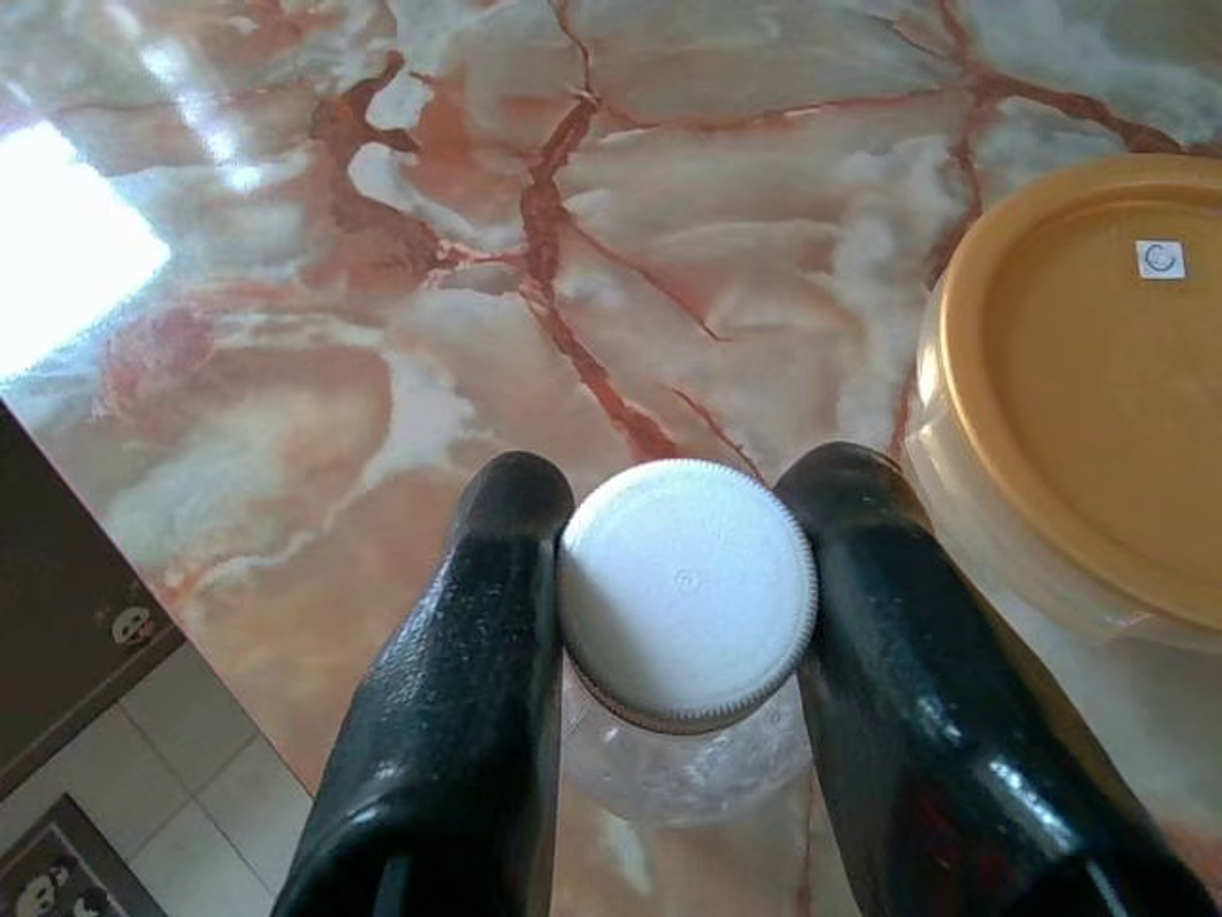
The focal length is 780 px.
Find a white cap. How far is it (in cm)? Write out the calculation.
Location: (690, 591)
Edge pixels: (687, 461), (687, 732)
Apparent size = 732 - 461 = 271 px
Real size ≈ 2.9 cm
Depth = focal length * real size / apparent size = 780 * 2.9 / 271 = 8.3 cm
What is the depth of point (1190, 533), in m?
0.170
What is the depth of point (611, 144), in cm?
29.1
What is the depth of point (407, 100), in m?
0.302
